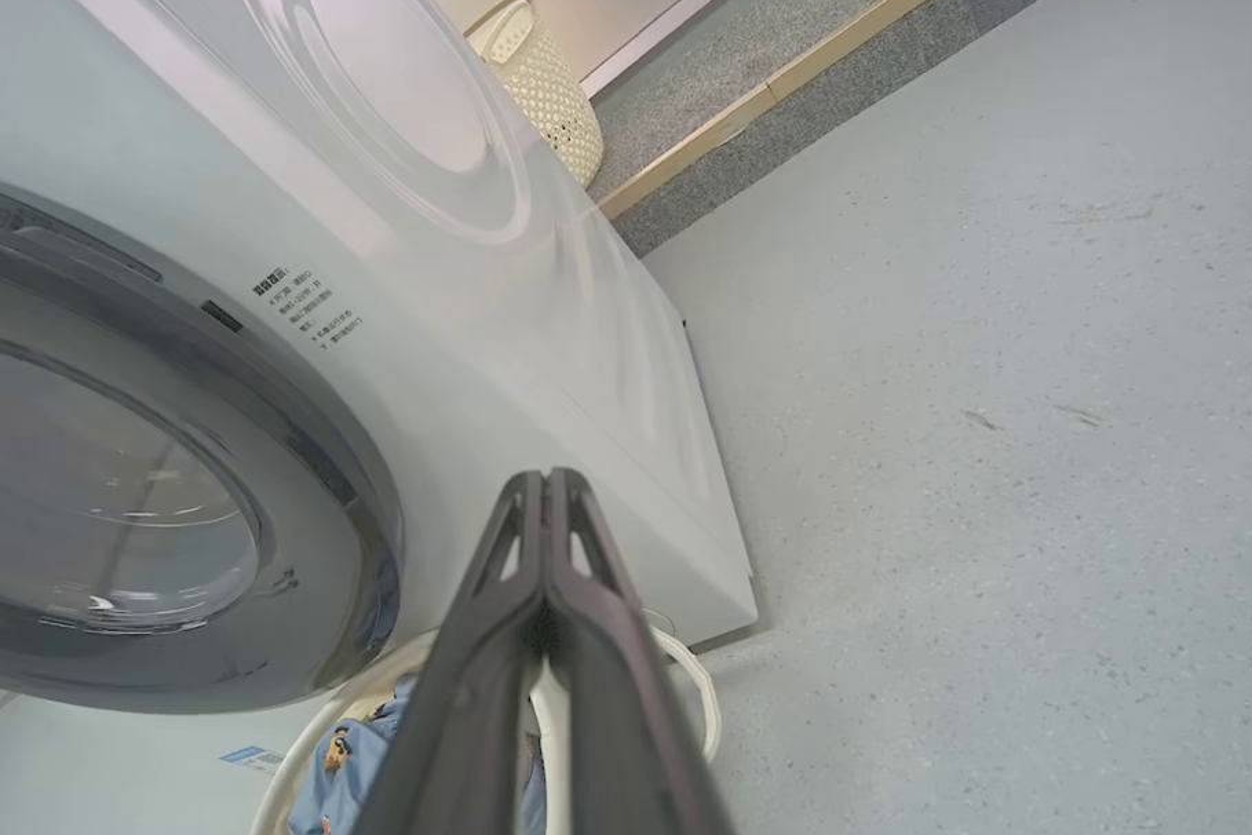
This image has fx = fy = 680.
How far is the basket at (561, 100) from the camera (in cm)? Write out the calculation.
Actual span ≈ 25.4 cm
Endpoints: (493, 9), (601, 153)
Apparent span = sqrt((601 - 493)^2 + (153 - 9)^2) = 180 px
Distance = focal length * actual span / apparent span = 680 * 25.4 / 180 = 96.0 cm
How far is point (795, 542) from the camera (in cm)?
62.3
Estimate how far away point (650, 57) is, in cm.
114.4
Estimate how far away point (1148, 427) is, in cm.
49.2
